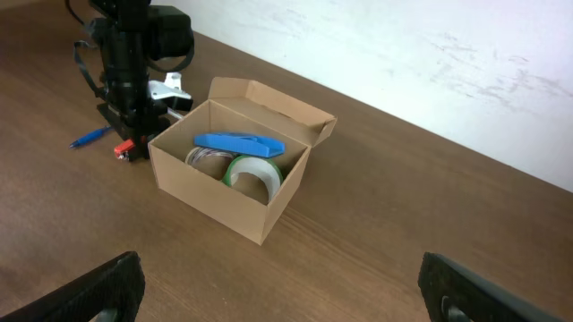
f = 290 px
Relative to the gripper, how far over to the left or right is the white tape roll at <260, 166>, in m? Number only. Use signs: + is right. -0.040
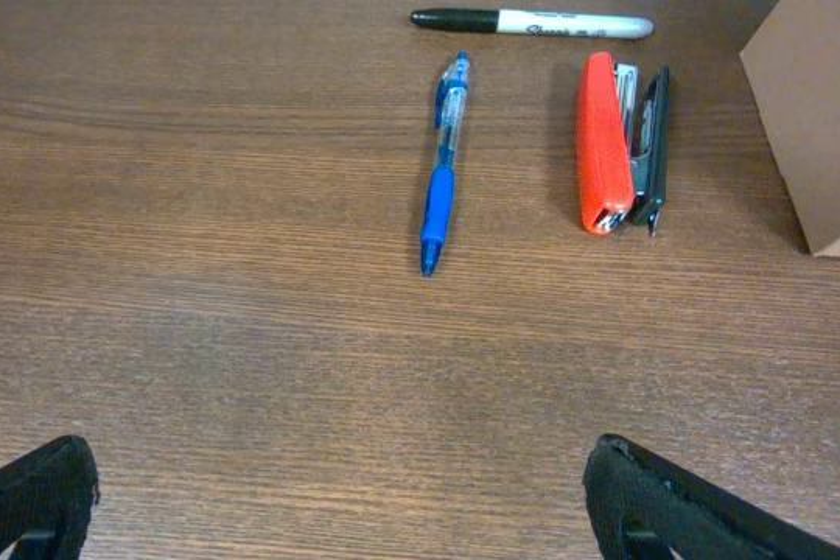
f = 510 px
Relative to the gripper, how far over to the left or right is the blue pen at <450, 94>, in m? Number only. Count right as positive. 0.055
